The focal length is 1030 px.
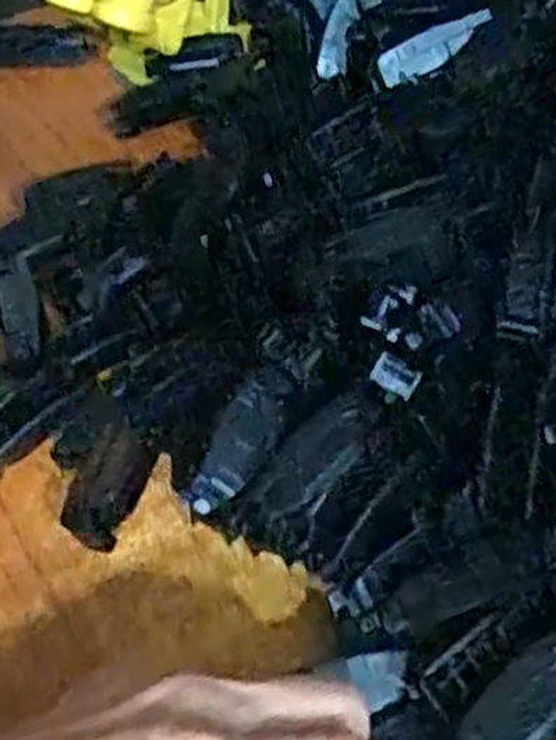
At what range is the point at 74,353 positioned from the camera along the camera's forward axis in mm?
366

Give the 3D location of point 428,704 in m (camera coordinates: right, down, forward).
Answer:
(0.039, 0.088, 0.292)

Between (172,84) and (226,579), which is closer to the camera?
(226,579)

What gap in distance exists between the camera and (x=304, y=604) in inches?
13.05

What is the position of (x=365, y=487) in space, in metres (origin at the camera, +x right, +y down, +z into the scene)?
(0.026, 0.034, 0.319)

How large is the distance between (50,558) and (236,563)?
60mm

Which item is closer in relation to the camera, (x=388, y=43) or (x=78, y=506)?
(x=78, y=506)

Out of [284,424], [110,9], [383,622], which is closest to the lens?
[383,622]

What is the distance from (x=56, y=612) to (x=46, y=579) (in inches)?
0.47

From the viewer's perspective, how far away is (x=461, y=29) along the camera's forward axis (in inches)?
15.47

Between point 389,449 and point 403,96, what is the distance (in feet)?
0.483

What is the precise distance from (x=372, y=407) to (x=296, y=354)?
0.114 ft

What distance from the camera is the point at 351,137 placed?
38.7 centimetres

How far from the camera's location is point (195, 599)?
0.331 metres

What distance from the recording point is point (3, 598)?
0.327m

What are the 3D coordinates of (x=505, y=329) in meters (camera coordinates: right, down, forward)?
(0.070, -0.013, 0.328)

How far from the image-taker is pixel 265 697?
0.252 m

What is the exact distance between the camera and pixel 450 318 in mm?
336

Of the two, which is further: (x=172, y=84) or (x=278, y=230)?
(x=172, y=84)

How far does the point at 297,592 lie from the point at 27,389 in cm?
11.5

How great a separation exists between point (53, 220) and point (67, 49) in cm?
13.7

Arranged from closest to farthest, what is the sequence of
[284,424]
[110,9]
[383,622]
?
[383,622] < [284,424] < [110,9]

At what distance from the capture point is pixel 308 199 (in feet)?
1.244
